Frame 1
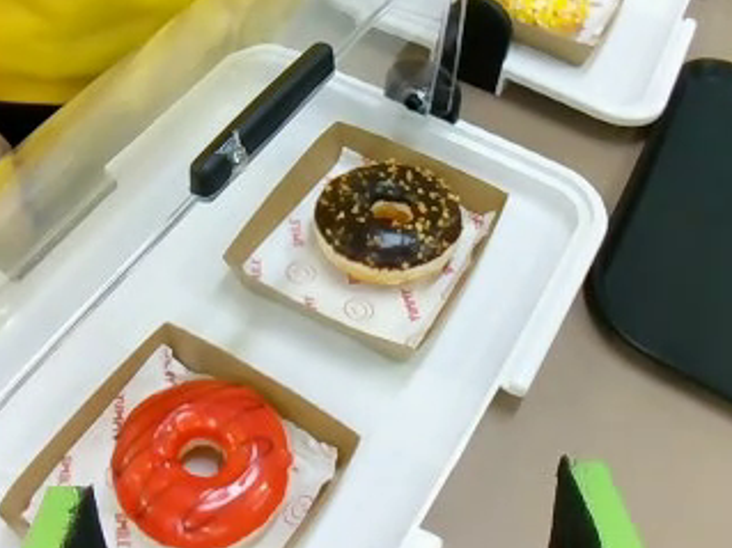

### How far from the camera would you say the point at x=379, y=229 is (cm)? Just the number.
51.5

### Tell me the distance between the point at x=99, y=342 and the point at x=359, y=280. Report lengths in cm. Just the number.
16.2

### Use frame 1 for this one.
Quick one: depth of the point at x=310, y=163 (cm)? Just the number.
54.5

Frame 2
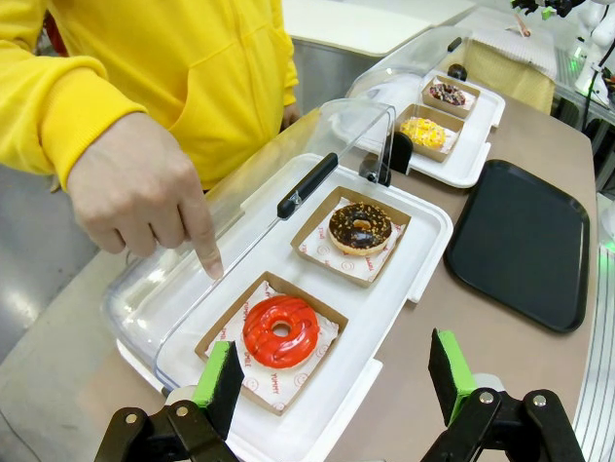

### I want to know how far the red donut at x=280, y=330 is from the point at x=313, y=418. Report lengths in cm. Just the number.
11.5

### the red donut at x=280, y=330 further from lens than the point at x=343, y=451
Yes

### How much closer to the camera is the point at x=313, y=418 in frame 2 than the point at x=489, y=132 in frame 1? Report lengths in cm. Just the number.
25.6

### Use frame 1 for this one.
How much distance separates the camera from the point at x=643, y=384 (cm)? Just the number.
49.9

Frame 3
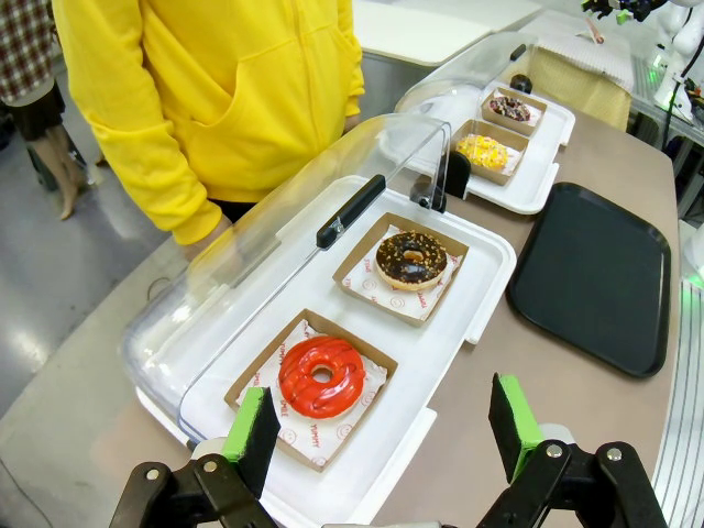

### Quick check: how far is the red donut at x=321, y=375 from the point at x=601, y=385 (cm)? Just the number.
35.0

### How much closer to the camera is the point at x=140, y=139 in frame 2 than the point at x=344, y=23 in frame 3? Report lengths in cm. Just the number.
37.0

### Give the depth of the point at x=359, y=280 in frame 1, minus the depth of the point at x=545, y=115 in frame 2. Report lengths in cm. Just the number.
-31.9

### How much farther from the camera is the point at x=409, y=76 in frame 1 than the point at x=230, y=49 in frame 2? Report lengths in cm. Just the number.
8.7

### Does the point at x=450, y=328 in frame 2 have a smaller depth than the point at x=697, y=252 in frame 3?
Yes

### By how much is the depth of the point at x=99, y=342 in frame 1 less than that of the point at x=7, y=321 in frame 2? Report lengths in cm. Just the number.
91.6

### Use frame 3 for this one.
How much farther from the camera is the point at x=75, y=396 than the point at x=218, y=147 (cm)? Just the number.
75.6

